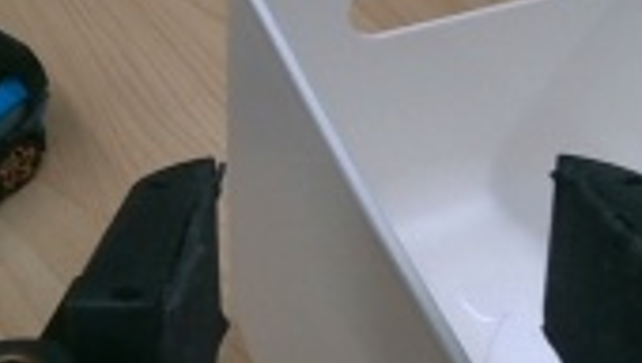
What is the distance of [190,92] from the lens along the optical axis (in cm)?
32.8

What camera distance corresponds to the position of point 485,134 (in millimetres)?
290

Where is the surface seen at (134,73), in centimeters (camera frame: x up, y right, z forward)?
(4.4, -7.6, 33.1)

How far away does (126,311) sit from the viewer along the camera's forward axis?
6.9 centimetres

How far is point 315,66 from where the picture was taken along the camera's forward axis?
0.23 metres

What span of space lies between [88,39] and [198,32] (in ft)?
0.15

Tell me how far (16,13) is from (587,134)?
0.24 metres

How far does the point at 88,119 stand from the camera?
31.4 centimetres

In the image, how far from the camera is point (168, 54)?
340 millimetres

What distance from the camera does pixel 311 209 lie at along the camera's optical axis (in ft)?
0.45

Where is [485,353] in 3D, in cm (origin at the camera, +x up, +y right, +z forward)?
(-5.6, 5.3, 26.8)

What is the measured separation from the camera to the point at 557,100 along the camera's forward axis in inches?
11.38

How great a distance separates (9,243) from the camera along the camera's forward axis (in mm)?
276

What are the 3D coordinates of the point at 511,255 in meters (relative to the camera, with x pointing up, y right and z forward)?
(-0.026, 0.068, 0.294)
